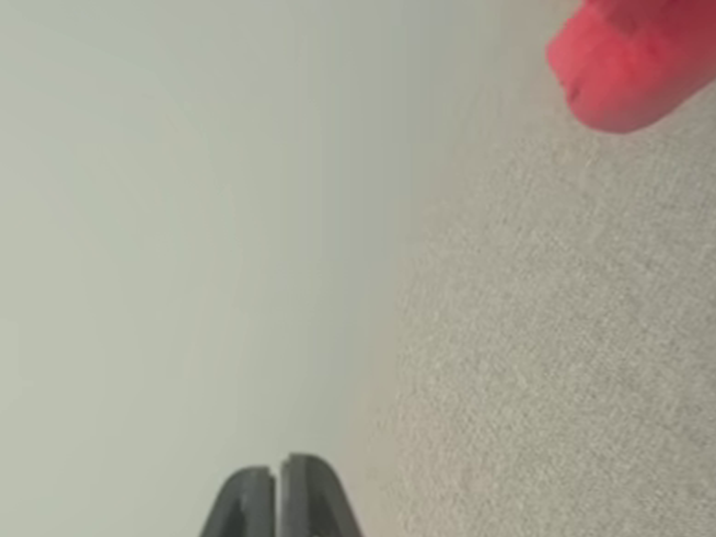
Query: For this image, determine the depth of the point at x=700, y=162.
Result: About 0.232 m
Query: Work out how far the point at x=531, y=449 is from the point at x=654, y=418.
Result: About 0.060 m
Query: Tell me how far into the scene the point at x=531, y=449 sits, measured from the camera.
Result: About 0.280 m
